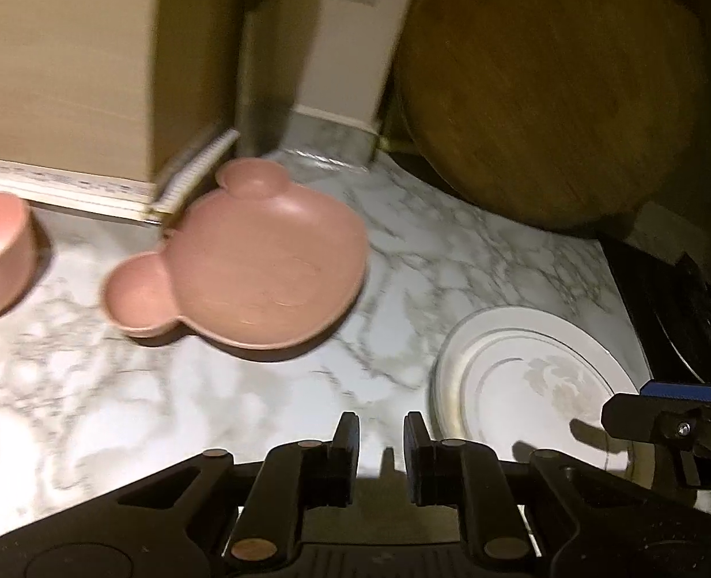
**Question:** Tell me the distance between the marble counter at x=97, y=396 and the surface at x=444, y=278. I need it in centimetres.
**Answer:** Approx. 31 centimetres.

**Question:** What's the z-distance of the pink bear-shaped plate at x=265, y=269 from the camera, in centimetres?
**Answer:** Approx. 35 centimetres.

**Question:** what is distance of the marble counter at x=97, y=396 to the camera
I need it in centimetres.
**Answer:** Approx. 24 centimetres.

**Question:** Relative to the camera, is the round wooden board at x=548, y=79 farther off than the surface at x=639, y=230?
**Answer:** No.

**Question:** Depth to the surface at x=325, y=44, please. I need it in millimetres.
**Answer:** Approx. 422 millimetres.

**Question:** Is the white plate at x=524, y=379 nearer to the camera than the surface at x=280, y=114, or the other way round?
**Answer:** The white plate at x=524, y=379.

